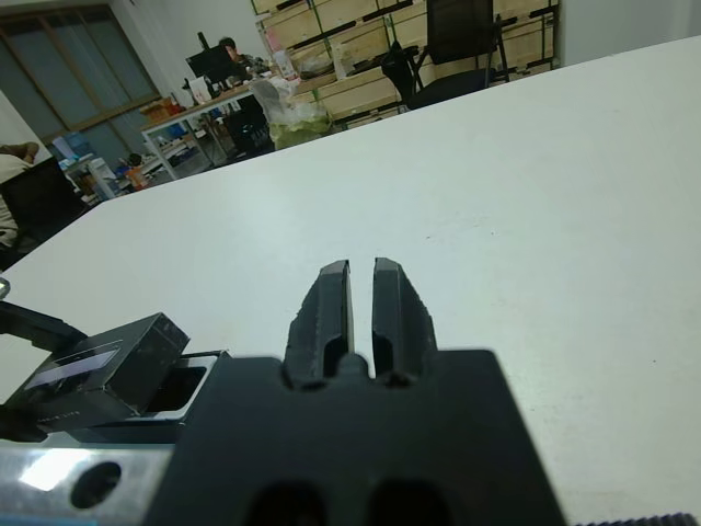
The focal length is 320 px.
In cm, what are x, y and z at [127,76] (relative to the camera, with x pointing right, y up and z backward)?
(-308.6, 270.5, -420.8)

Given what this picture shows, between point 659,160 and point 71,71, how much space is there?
5.508 m

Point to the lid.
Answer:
[110,367]

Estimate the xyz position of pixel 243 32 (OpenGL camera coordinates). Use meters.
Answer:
(-1.252, 2.639, -3.414)

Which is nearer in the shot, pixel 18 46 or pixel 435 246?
pixel 435 246

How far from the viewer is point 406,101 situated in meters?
2.107

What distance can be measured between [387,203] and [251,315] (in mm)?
176

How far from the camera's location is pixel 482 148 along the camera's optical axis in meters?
0.366

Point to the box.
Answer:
(194, 384)

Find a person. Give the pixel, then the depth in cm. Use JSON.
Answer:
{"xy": [233, 54], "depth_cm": 333.8}

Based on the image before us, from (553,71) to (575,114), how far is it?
19.5cm

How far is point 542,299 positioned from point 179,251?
41.1cm

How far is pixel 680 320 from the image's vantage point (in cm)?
15.2

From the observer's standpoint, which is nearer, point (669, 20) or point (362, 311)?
point (362, 311)

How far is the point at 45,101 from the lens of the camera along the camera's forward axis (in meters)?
3.444

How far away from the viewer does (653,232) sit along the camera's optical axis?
0.197 meters

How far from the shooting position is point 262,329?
245 mm

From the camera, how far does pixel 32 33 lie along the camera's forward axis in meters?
3.274

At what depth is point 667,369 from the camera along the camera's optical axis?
5.41 inches

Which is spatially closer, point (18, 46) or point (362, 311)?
point (362, 311)
